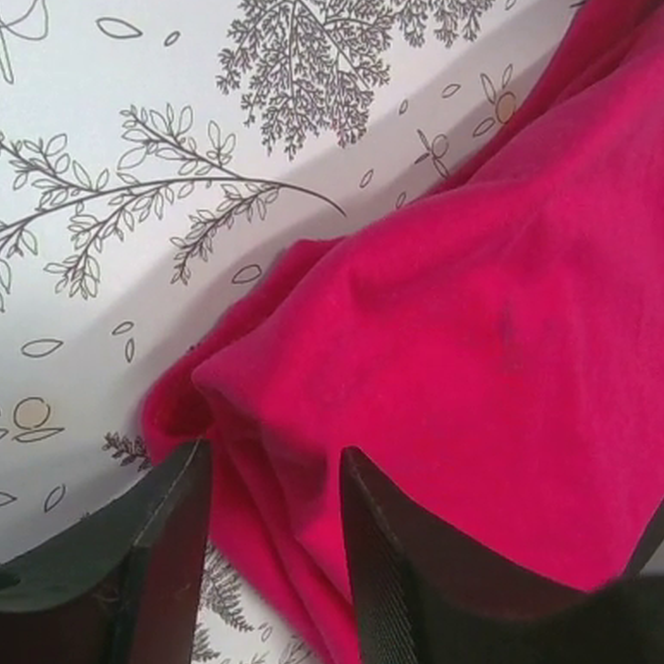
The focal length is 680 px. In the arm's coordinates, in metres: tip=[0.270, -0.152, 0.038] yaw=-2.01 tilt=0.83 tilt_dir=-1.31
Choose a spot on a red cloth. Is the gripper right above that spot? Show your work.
Red cloth: pixel (504, 339)
Spot straight below the gripper: (268, 457)
Gap right in the image ≈ 0.089 m
Gap up in the image ≈ 0.009 m
Image right, in the arm's axes = (cos(yaw), sin(yaw)) = (cos(-2.01), sin(-2.01)) = (-0.425, -0.905)
Image up, in the arm's axes = (-sin(yaw), cos(yaw)) = (0.905, -0.425)
Move = gap right · image right + gap up · image up = 0.089 · (-0.425, -0.905) + 0.009 · (0.905, -0.425) = (-0.030, -0.084) m
Goal = tip + move = (0.270, -0.152) + (-0.030, -0.084) = (0.240, -0.236) m
Length of the move = √((-0.030)² + (-0.084)²) = 0.089 m
Lined up (within 0.02 m)? 0.089 ≥ 0.02, so no
